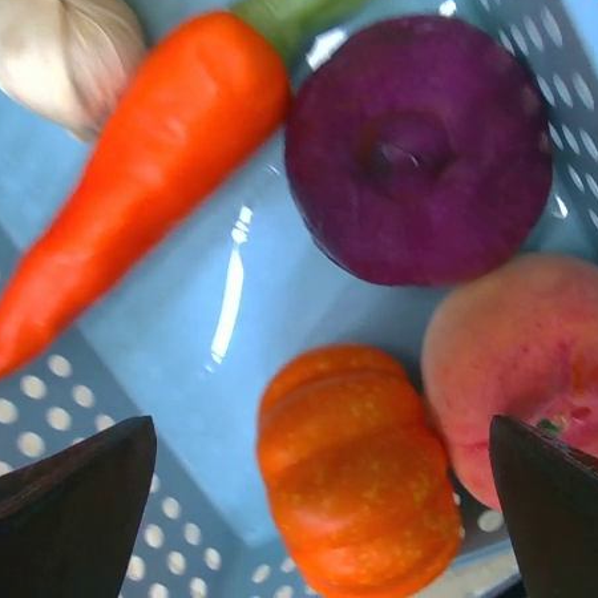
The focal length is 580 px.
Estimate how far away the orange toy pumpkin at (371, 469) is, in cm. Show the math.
Physical size ≈ 5.3 cm
Opposite edges: (269, 497), (443, 451)
Size in the image = sqrt((443 - 269)^2 + (497 - 451)^2) = 180 px
Distance from the camera = focal length * physical size / size in the image = 580 * 5.3 / 180 = 17.1 cm
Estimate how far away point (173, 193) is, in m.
0.17
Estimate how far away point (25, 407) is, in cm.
19.8
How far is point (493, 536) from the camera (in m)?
0.19
